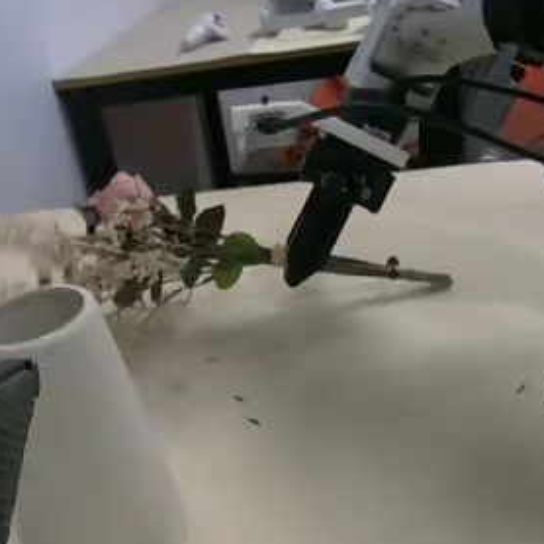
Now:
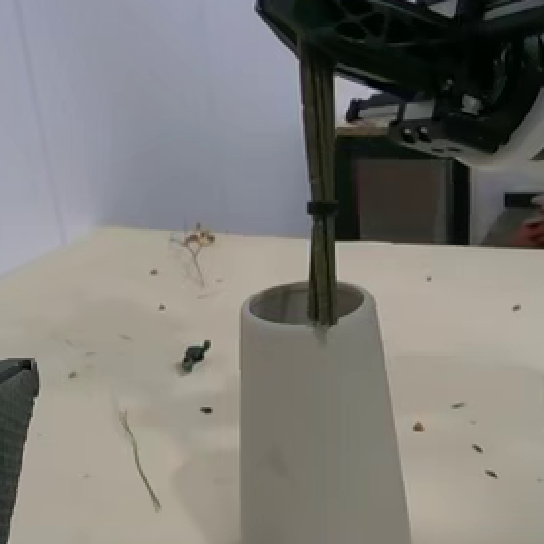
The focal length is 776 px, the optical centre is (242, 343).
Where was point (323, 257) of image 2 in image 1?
moved
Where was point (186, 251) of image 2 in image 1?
out of view
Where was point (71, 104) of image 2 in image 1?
out of view
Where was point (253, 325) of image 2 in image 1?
out of view
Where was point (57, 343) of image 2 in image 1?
out of view
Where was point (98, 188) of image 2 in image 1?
out of view
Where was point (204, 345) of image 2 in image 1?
out of view
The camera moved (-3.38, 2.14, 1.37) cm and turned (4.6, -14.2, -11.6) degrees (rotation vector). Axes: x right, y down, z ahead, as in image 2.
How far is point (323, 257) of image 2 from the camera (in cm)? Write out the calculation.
Match in image 1: it moved, so can't triangulate
Depth by eye ≈ 28.5 cm
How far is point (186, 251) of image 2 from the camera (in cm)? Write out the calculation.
Match in image 1: out of view, so can't triangulate
Depth by eye ≈ 84.8 cm
